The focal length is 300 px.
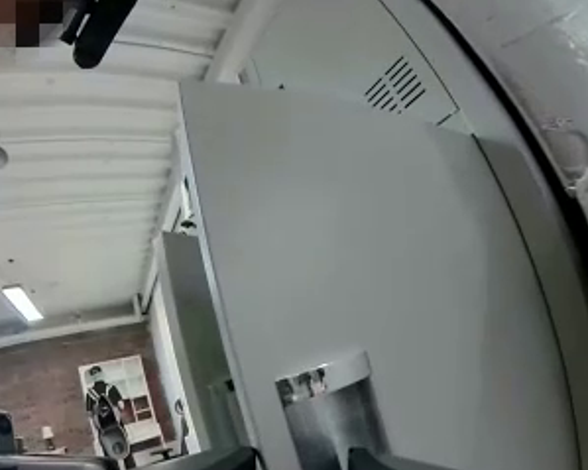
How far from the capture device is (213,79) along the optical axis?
1697 millimetres

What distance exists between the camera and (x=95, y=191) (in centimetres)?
234.0

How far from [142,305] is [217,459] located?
520.8cm

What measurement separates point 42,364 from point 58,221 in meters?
2.967

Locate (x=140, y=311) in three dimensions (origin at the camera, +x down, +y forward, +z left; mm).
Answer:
(1183, 4502, 2566)

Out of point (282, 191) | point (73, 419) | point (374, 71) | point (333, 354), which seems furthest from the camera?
point (73, 419)

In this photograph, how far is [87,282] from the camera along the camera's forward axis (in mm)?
3628

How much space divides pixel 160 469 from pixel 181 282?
201 millimetres

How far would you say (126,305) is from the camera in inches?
176.40

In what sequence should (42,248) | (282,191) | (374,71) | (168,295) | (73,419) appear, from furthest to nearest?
(73,419), (42,248), (374,71), (168,295), (282,191)

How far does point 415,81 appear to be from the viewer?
304 millimetres

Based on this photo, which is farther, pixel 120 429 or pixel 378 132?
pixel 120 429

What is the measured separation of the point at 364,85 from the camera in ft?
1.192

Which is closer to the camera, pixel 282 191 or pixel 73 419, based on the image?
pixel 282 191

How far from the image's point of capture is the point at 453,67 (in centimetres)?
26.8

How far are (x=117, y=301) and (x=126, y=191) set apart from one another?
9.039ft

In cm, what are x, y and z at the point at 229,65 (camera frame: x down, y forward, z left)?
(-93.7, 157.6, 35.2)

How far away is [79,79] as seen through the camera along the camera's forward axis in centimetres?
147.4

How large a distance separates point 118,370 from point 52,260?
2105 millimetres

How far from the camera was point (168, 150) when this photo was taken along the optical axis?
2288 millimetres

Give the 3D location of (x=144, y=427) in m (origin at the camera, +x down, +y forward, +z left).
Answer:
(2.786, 3.573, 2.323)

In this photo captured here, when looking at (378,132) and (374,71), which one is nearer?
(378,132)

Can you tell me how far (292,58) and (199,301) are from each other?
0.435 m
